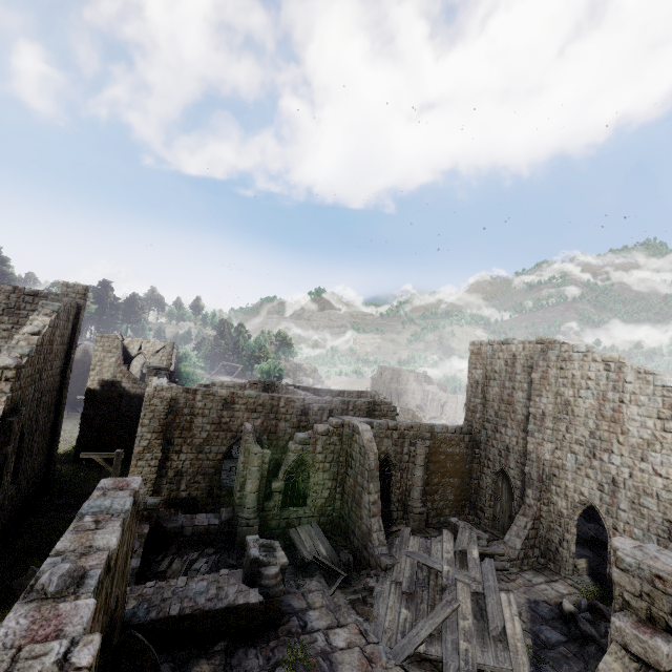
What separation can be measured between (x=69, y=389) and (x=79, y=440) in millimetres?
24948

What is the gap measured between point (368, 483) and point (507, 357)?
12358mm

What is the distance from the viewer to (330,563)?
1438 centimetres

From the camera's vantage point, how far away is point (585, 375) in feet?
56.6

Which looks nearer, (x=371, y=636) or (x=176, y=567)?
(x=371, y=636)

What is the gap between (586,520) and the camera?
2316cm

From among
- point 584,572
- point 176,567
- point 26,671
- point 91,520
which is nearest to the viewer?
point 26,671

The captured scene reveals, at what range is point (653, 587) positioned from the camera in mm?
6164

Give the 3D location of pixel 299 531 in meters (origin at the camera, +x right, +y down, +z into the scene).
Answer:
(-1.76, 9.50, 16.30)

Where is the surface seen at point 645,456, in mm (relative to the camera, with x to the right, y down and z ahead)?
(13460, 5233, 14625)

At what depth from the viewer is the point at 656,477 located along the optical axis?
14172 mm

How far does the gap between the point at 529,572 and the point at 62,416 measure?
1146 inches

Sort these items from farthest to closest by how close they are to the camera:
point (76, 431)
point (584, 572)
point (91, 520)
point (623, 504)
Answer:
point (76, 431) > point (584, 572) > point (623, 504) > point (91, 520)

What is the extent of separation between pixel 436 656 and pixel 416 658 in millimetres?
649

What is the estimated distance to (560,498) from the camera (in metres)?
17.5

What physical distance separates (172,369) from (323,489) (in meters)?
35.7

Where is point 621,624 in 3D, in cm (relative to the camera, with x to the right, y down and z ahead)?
(521, 526, 614)

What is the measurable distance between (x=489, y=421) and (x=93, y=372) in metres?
31.6

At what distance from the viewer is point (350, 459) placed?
1820cm

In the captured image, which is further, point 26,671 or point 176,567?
point 176,567

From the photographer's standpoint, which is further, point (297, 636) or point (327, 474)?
point (327, 474)

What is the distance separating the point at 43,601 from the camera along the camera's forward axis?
12.3 feet

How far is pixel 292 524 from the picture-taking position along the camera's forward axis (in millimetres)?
17594
